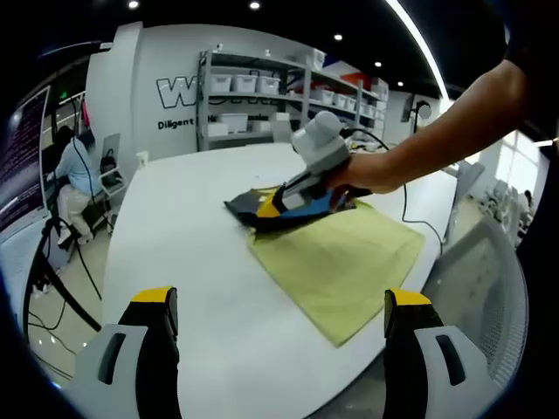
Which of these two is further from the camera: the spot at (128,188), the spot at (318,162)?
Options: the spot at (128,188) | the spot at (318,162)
the spot at (128,188)

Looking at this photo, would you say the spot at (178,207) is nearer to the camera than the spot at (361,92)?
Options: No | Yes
Yes

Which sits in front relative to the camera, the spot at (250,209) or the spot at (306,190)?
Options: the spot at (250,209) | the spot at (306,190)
the spot at (306,190)

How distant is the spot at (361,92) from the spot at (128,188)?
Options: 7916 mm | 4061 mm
4061 mm

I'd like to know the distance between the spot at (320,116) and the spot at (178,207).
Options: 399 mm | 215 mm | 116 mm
399 mm

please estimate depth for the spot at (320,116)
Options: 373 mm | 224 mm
224 mm

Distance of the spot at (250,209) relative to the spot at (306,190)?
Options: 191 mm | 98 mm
191 mm

